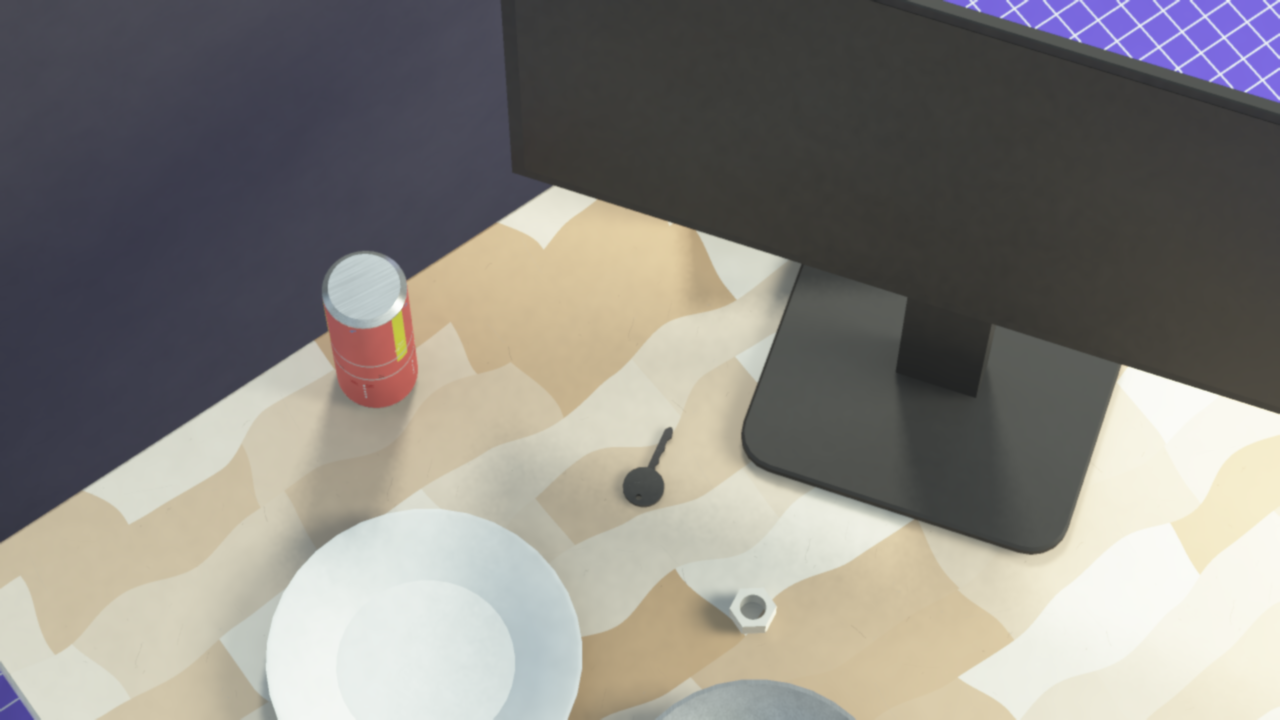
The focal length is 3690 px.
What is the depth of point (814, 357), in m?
2.403
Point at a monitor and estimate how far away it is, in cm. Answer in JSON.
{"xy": [932, 212], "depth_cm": 215.6}
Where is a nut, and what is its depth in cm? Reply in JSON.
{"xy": [757, 598], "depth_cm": 233.7}
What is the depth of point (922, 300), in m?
2.267
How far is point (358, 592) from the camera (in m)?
2.339
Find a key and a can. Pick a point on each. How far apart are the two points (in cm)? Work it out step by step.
Key: pixel (647, 478), depth ≈ 237.6 cm
Can: pixel (370, 329), depth ≈ 228.2 cm
Gap in the image plane ≈ 19.6 cm
Depth gap = 237.6 - 228.2 = 9.4 cm
Distance = √(gap in the image plane² + depth gap²) = √(19.6² + 9.4²) = 21.7 cm
